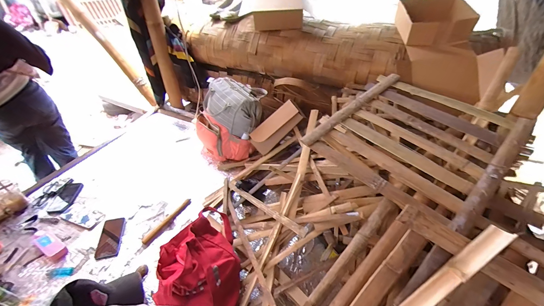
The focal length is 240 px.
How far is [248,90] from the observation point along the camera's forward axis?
1.143 m

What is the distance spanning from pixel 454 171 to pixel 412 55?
61.4cm

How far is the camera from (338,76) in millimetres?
1170

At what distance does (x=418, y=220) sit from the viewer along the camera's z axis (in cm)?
57.2

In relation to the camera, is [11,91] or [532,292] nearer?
[532,292]

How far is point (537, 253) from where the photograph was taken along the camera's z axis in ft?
1.812

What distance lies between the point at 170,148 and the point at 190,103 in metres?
0.482

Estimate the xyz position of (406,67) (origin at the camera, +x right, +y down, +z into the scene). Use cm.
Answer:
(55.7, -35.4, 98.3)

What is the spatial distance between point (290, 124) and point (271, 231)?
465 mm

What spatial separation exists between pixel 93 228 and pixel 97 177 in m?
0.294

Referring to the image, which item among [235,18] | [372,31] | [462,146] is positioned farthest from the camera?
[235,18]

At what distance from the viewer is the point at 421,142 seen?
2.514 ft

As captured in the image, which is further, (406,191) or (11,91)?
(11,91)

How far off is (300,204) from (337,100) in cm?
56.7

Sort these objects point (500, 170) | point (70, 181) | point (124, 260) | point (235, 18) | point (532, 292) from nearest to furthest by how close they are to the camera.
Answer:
point (532, 292) < point (500, 170) < point (124, 260) < point (70, 181) < point (235, 18)

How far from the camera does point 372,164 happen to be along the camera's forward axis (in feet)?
2.652

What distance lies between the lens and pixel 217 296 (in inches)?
25.94

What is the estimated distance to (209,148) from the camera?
122.1 centimetres

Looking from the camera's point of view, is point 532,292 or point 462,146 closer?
point 532,292

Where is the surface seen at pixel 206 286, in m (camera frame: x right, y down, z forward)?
(-0.182, 0.368, 0.657)

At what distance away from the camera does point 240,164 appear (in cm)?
120.1

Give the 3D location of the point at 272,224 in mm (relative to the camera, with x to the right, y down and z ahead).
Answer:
(1, 245, 817)

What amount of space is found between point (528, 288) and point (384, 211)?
30.5 centimetres
